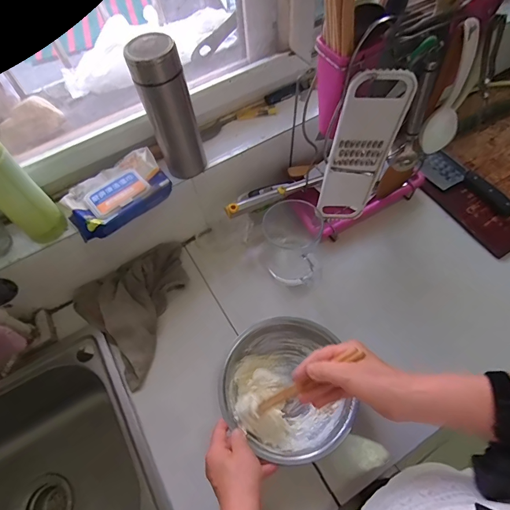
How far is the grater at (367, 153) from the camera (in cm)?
51.5
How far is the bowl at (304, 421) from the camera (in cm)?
54.8
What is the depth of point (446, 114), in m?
0.47
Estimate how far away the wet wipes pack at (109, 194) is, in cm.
57.9
